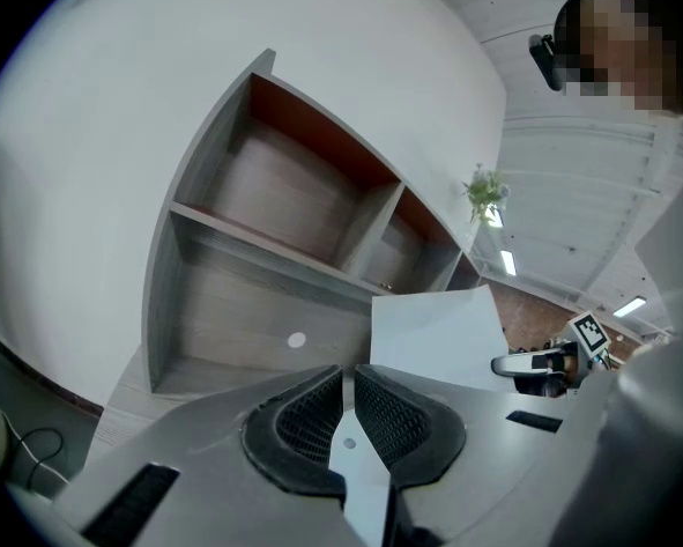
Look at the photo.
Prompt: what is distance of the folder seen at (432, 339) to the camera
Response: Roughly 0.244 m

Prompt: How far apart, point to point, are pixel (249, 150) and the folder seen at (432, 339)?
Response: Roughly 0.468 m

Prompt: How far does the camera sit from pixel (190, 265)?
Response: Roughly 0.282 m

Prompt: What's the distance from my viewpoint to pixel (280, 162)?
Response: Roughly 0.309 m

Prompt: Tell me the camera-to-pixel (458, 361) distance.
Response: Roughly 0.215 m

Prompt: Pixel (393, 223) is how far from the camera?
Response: Roughly 0.478 m

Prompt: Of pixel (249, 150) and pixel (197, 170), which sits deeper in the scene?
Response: Pixel (249, 150)

